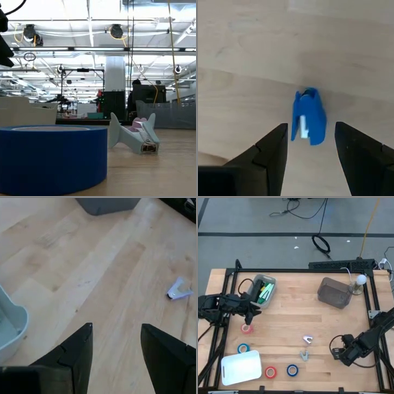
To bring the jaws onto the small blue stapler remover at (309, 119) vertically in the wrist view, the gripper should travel 2 millimetres up.
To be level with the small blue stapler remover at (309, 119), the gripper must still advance 9 millimetres.
